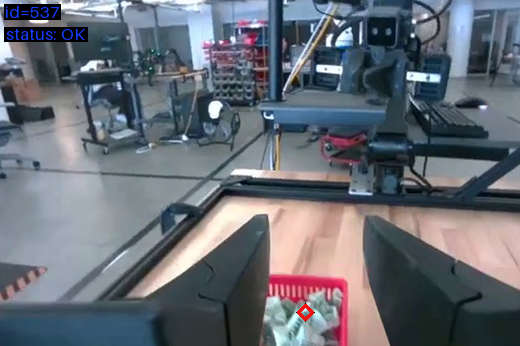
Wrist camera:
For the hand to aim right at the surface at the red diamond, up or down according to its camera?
Per the wrist feed, pointing the jaws at the surface at the red diamond needs a move down.
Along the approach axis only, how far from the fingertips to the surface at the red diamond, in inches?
Moving straight along its axis, the tool tip reaches the level of the surface at the red diamond after 7.5 inches.
